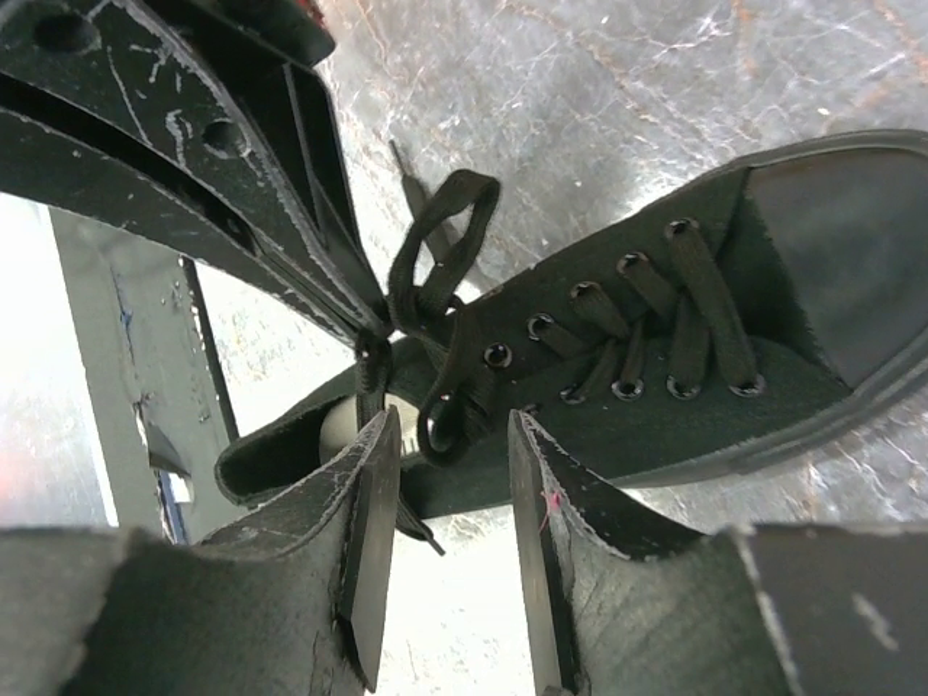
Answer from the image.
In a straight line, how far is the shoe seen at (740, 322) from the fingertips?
The separation between the fingertips and the shoe seen at (740, 322) measures 8.1 centimeters.
